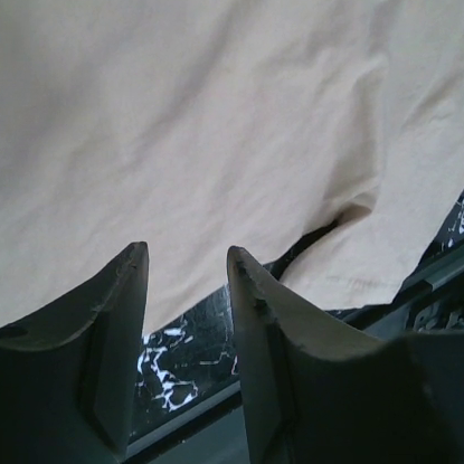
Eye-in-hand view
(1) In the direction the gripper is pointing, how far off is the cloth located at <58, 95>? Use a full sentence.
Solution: Looking down the gripper's axis, the fingertips are behind the cloth located at <58, 95> by 6.4 cm.
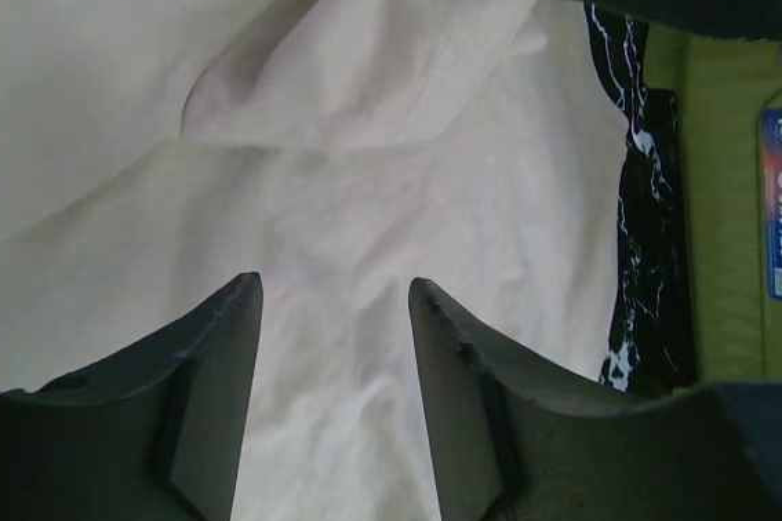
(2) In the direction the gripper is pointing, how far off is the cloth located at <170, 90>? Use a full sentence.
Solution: Looking down the gripper's axis, the fingertips are behind the cloth located at <170, 90> by 6.5 cm.
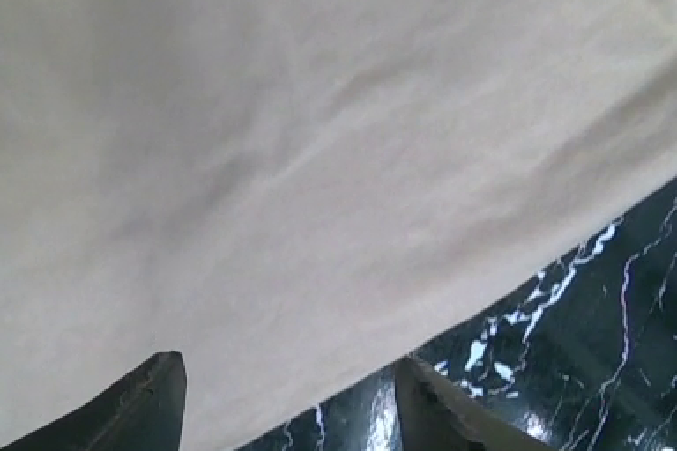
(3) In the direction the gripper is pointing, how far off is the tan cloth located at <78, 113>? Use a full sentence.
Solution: Looking down the gripper's axis, the fingertips are behind the tan cloth located at <78, 113> by 8.2 cm.
